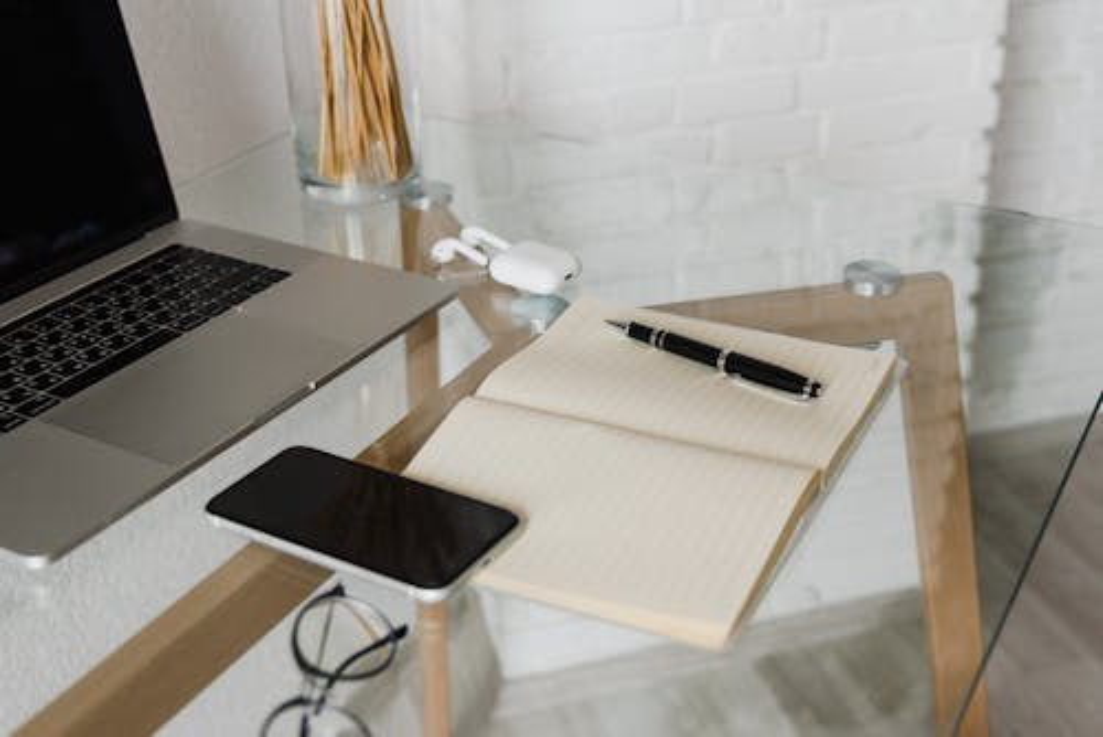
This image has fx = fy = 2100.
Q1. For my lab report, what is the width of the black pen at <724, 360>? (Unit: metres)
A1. 0.011 m.

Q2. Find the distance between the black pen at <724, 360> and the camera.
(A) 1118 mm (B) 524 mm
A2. A

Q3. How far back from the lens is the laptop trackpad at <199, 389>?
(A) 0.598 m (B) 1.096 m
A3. B

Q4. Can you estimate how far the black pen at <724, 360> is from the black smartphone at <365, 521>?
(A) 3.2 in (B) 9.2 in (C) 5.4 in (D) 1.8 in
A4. B

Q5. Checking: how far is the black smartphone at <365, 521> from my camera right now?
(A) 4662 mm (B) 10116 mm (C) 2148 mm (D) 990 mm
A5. D

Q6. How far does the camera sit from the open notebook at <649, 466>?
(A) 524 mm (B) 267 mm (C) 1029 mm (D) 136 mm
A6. C

